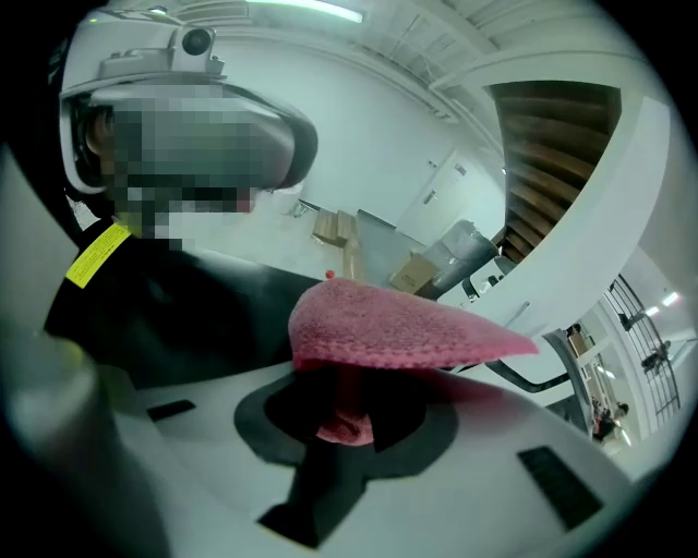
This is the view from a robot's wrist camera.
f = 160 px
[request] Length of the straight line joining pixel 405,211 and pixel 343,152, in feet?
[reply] 5.4
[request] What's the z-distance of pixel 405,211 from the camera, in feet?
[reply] 10.3
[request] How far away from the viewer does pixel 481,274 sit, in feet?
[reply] 4.3
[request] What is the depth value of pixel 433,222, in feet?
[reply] 10.6
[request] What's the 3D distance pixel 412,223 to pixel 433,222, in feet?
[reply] 1.5
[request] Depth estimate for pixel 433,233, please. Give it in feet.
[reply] 11.2
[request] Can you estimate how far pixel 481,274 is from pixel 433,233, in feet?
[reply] 7.8
